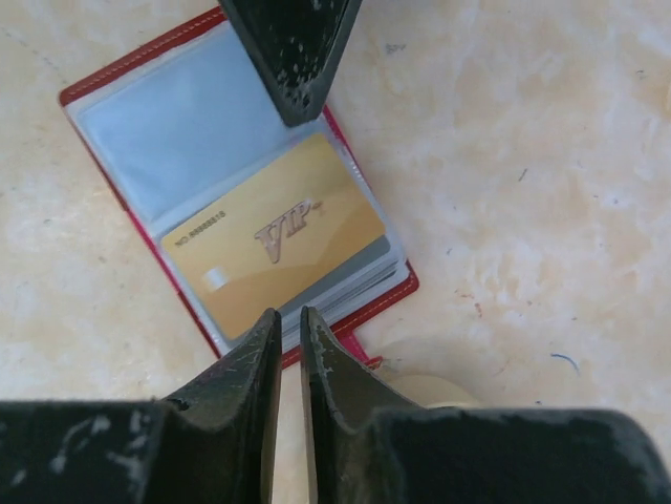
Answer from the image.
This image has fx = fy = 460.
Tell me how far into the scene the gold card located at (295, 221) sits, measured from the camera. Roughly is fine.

The gold card located at (295, 221) is at a depth of 8 inches.

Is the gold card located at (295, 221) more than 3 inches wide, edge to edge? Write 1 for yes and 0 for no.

0

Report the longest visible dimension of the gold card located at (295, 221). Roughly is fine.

Measured end to end, the gold card located at (295, 221) is approximately 3 inches.

